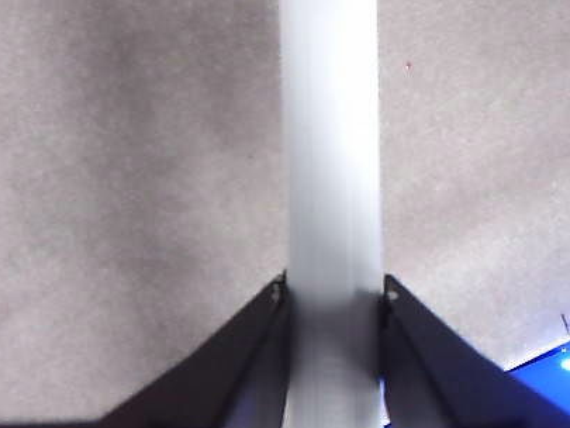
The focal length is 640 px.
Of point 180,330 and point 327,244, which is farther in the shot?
point 180,330

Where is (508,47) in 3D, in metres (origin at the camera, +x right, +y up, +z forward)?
(0.109, 0.081, 0.299)

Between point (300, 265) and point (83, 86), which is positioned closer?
point (300, 265)

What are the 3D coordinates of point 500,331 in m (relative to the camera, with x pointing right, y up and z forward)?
(0.098, -0.054, 0.290)

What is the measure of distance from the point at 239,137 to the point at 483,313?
0.137 meters

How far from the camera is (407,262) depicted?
0.289 meters

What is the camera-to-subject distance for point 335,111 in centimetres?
11.3

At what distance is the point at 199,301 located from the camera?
282 mm

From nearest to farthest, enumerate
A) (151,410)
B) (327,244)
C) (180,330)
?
(151,410), (327,244), (180,330)

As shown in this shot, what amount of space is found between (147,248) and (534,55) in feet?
0.666

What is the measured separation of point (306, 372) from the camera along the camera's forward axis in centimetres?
11.9

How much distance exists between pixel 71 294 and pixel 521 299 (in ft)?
0.652

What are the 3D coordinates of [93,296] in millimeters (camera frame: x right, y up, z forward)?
(-80, -34, 280)

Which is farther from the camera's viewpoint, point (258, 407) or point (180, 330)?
point (180, 330)

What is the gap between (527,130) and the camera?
297 mm

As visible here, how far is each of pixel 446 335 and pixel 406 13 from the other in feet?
0.752

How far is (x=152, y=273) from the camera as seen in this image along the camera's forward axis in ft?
0.925

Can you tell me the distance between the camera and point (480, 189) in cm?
29.4

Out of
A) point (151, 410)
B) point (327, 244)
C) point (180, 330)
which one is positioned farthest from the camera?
point (180, 330)

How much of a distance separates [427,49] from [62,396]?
220 mm

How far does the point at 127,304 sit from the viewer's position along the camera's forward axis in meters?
0.280

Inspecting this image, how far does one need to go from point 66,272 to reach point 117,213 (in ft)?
0.104

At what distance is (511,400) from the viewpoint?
82 millimetres
